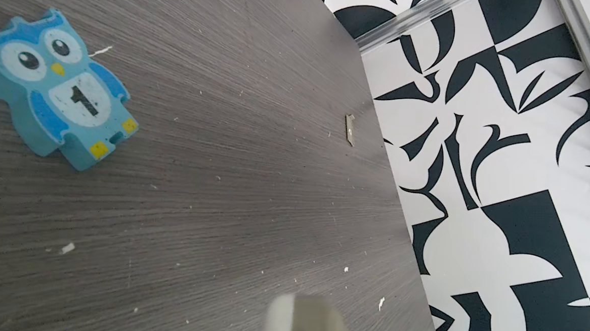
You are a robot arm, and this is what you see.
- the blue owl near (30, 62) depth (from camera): 160 millimetres
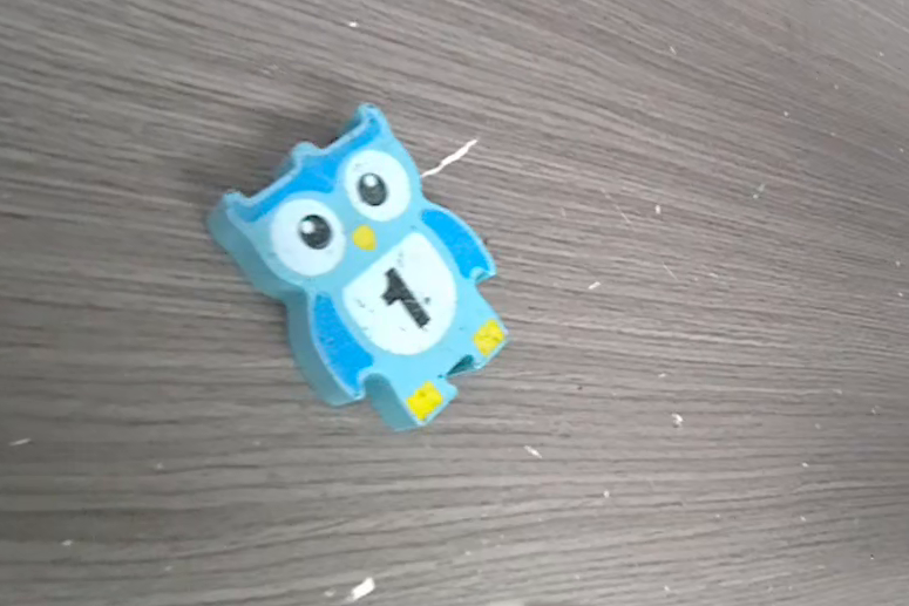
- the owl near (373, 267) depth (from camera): 198 millimetres
